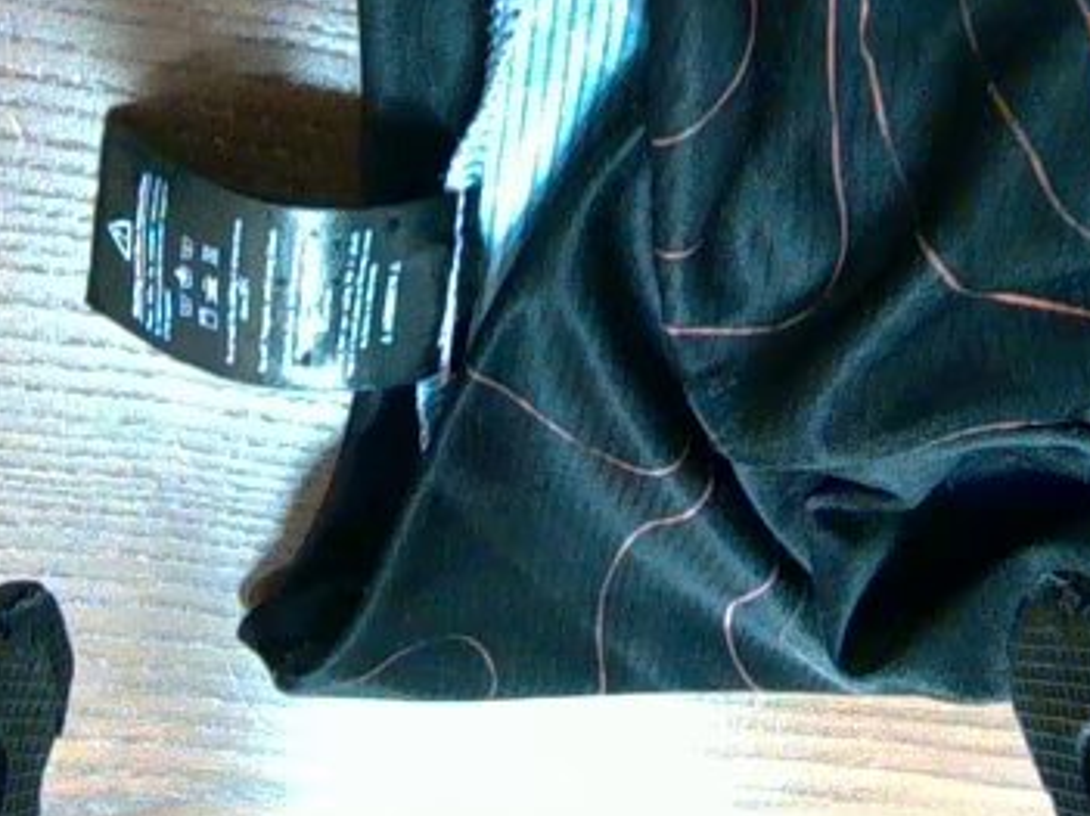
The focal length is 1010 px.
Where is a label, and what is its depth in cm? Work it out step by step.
Pixel: (290, 293)
Endpoints: (96, 223), (445, 314)
Size in the image = √((445 − 96)² + (314 − 223)²) = 361 px
Real size ≈ 4.7 cm
Distance = focal length × real size / size in the image = 1010 × 4.7 / 361 = 13.1 cm
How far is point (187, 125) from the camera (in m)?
0.130
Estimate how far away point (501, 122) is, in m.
0.127
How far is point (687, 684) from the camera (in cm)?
17.7
